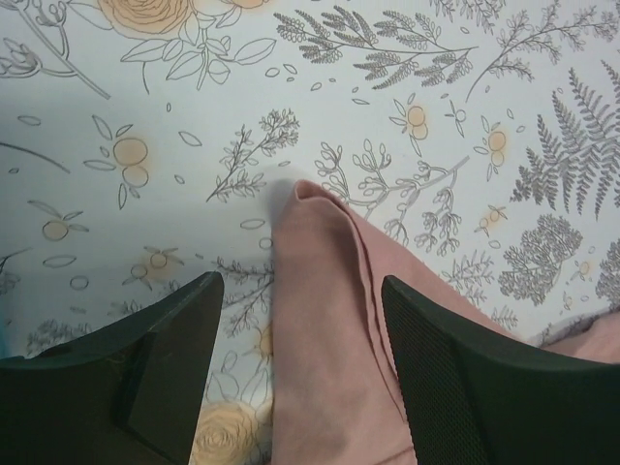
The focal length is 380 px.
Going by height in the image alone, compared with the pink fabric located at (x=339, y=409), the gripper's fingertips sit higher.
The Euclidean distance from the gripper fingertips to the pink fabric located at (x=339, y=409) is 0.08m.
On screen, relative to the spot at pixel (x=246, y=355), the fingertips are higher.
